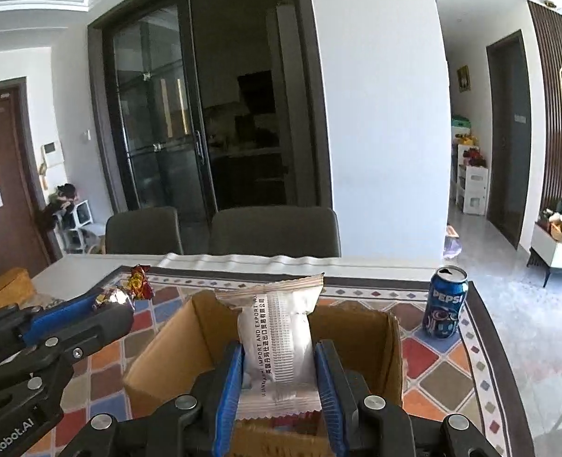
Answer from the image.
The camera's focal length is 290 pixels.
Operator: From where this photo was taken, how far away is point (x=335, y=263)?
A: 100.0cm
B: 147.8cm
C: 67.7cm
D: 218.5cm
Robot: C
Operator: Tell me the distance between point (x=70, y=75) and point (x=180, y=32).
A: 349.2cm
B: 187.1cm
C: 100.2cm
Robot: C
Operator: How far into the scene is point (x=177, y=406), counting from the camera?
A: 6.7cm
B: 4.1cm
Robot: A
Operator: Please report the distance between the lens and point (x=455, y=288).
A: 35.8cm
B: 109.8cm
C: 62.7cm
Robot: A
